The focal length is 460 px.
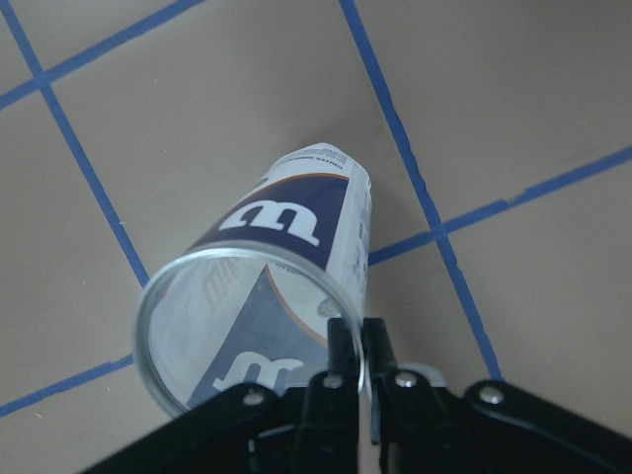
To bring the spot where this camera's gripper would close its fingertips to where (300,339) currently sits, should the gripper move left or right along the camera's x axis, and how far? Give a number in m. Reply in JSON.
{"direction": "left", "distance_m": 0.022}

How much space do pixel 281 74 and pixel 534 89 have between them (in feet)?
0.614

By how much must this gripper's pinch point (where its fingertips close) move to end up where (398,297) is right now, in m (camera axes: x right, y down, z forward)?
(0.049, 0.012, 0.214)

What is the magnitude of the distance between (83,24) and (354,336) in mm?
346

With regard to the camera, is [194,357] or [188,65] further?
[188,65]

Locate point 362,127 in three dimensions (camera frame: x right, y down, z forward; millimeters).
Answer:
(30, -82, 352)

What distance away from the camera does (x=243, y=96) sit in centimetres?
35.5

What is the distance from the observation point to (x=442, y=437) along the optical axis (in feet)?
0.278

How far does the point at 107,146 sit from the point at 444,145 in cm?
26.6

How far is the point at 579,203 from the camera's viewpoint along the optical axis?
1.146 feet

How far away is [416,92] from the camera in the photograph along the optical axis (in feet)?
1.130

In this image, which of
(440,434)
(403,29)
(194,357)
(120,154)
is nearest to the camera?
(440,434)

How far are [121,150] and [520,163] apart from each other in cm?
31.1

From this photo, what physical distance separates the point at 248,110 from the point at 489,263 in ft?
0.730

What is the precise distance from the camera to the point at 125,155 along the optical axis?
370 mm

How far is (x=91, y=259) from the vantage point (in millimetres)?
389

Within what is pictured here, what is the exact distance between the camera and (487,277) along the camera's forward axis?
0.365m

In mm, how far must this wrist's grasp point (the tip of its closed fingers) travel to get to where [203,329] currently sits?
71

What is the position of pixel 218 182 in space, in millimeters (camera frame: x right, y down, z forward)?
(-84, -42, 368)

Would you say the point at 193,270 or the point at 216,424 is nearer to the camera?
the point at 216,424

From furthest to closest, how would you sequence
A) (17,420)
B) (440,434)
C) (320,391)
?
(17,420) > (320,391) > (440,434)

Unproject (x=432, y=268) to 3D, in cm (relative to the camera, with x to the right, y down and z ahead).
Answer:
(8.6, 2.6, 36.7)

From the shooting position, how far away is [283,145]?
0.359 metres

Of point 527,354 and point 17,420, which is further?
point 17,420

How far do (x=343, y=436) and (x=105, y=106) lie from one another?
1.176ft

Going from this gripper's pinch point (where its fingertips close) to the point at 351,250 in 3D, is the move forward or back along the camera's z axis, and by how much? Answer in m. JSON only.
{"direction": "forward", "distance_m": 0.023}

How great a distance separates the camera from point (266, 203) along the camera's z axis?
0.182 metres
